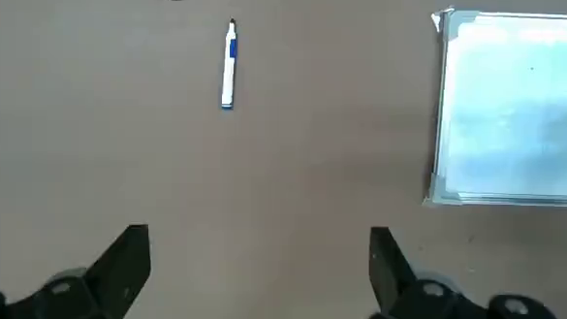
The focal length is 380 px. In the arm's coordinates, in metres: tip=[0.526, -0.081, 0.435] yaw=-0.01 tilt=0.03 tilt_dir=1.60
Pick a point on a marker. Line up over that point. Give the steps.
Marker: pixel (232, 36)
Where the gripper would land: (281, 117)
Offset right in the image ≈ -0.073 m
Offset up in the image ≈ 0.124 m
Image right, in the arm's axes = (cos(yaw), sin(yaw)) = (cos(-0.01), sin(-0.01)) = (1.000, -0.010)
Image up, in the arm's axes = (-sin(yaw), cos(yaw)) = (0.010, 1.000)
Move = offset right * image right + offset up * image up = -0.073 * (1.000, -0.010) + 0.124 * (0.010, 1.000) = (-0.072, 0.125) m
Target = tip + move = (0.526, -0.081) + (-0.072, 0.125) = (0.454, 0.044) m
Distance to move = sqrt((-0.072)^2 + 0.125^2) = 0.144 m
Lined up to begin with (within 0.02 m)? 0.144 >= 0.02, so no
